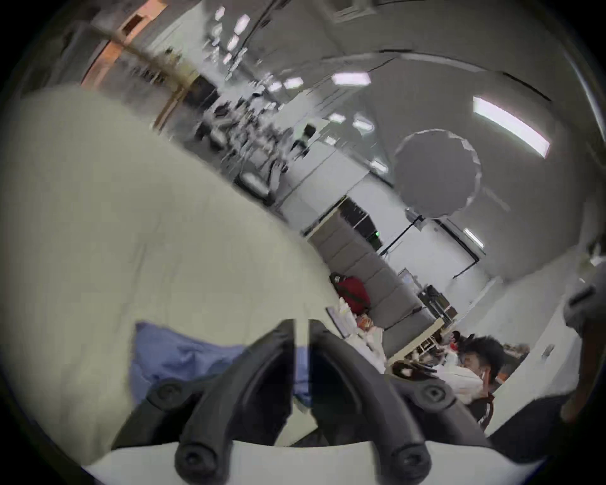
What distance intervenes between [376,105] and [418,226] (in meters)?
5.072

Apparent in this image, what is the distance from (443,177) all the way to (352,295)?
125.2 centimetres

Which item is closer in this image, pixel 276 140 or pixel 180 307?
pixel 180 307

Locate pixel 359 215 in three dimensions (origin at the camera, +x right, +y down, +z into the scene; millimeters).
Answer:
(1480, -717, 4481)

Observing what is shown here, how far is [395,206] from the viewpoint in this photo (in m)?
6.760

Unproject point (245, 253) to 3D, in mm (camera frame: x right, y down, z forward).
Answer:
(-194, 36, 585)

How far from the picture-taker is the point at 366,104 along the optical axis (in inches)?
214.61

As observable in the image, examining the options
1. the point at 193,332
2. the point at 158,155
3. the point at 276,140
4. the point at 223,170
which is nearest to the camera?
the point at 193,332

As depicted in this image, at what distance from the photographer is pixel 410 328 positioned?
2.702ft

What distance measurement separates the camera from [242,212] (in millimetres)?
847

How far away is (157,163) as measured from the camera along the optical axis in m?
0.462

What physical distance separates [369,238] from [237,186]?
4.034 metres

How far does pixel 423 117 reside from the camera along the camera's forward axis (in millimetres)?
3821

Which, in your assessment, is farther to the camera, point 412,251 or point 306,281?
point 412,251

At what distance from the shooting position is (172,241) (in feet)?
1.110

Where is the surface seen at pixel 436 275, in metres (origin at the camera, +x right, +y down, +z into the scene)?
(5.157, 1.238, 5.596)

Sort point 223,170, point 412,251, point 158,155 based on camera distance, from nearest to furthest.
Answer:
1. point 158,155
2. point 223,170
3. point 412,251

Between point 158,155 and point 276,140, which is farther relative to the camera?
point 276,140

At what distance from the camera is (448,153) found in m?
1.064

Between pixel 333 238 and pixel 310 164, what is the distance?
2.844 metres

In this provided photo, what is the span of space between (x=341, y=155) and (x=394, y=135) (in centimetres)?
484.4

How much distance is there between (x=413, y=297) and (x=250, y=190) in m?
2.354

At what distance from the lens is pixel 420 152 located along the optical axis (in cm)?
125.2
